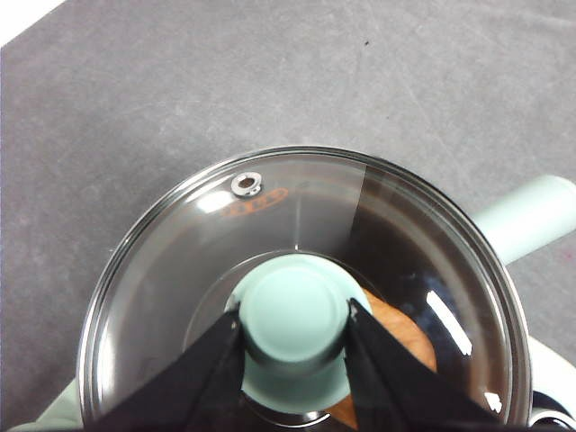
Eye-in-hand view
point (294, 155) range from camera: 187 millimetres
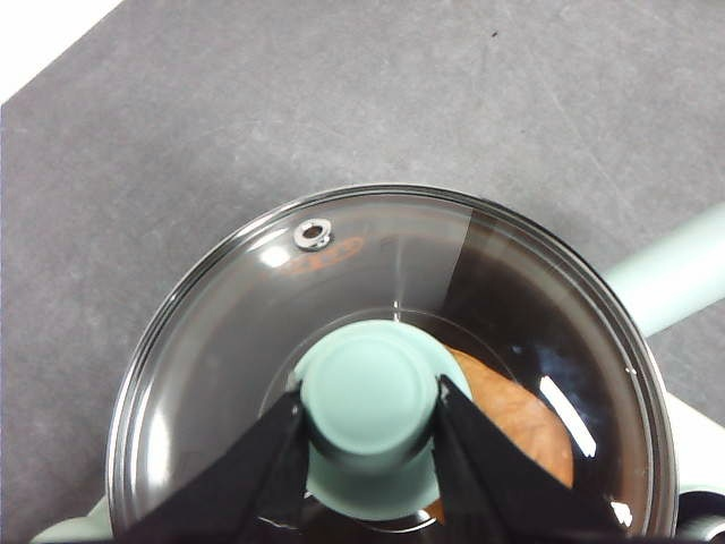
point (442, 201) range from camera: 182 millimetres
